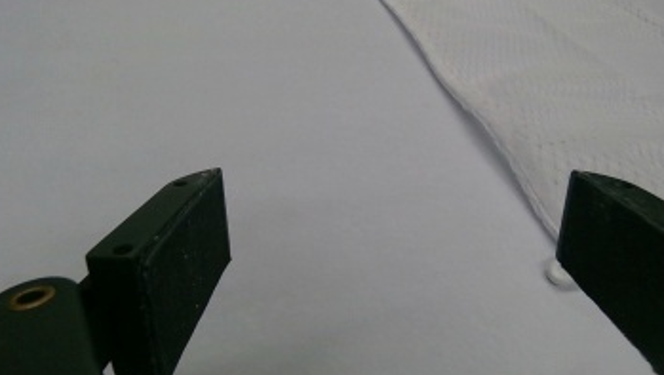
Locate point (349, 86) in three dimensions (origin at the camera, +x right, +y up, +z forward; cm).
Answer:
(1.1, 6.2, 25.3)

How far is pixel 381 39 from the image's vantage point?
0.296 meters

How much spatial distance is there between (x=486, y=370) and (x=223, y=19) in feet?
0.875

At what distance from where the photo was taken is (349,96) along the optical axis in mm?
247

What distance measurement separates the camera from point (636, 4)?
41.9cm

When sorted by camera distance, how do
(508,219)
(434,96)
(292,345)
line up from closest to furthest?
(292,345) → (508,219) → (434,96)

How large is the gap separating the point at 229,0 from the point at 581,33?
11.82 inches

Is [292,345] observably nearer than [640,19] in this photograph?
Yes

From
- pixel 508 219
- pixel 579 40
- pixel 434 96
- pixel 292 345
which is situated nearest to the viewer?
pixel 292 345

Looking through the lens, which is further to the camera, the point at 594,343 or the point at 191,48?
the point at 191,48

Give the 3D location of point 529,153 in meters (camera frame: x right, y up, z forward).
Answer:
(0.113, 0.019, 0.229)

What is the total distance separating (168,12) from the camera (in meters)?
0.289

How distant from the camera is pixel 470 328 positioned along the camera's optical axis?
0.513 feet

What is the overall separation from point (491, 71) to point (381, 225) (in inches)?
6.56

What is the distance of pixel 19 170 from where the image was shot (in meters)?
0.183

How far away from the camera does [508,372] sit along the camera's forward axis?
0.481ft

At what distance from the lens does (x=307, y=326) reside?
15.1 centimetres

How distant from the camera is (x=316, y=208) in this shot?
188 millimetres

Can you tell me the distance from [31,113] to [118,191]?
72mm

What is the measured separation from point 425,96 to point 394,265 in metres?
0.126

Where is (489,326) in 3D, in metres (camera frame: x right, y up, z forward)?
(0.062, -0.054, 0.158)

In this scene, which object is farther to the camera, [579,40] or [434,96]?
[579,40]

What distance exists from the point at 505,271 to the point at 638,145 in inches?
5.92
